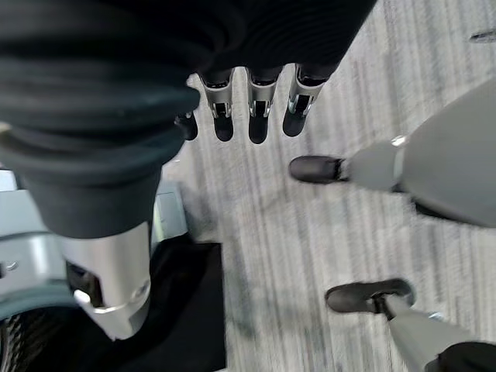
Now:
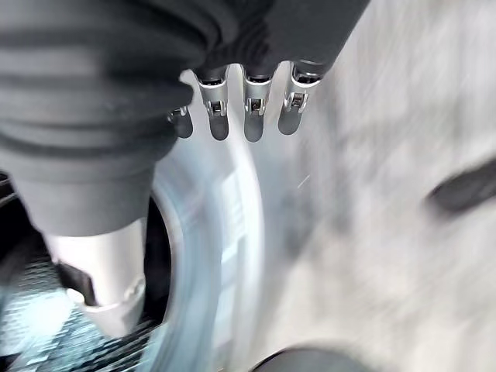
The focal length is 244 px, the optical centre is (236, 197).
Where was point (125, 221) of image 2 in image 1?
on the gripper
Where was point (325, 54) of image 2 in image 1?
on the gripper
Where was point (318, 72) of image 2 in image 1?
on the gripper
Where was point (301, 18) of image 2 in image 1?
on the gripper
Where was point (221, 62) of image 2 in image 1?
on the gripper
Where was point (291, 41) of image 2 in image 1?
on the gripper
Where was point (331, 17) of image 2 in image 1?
on the gripper
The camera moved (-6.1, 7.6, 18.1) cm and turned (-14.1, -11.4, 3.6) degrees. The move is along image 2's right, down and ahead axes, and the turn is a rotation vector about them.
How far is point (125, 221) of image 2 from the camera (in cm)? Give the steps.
In image 1: it moves with the camera, so can't triangulate
Depth by eye ≈ 7.4 cm
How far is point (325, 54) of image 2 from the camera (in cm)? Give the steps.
In image 1: it moves with the camera, so can't triangulate
Depth by eye ≈ 7.5 cm
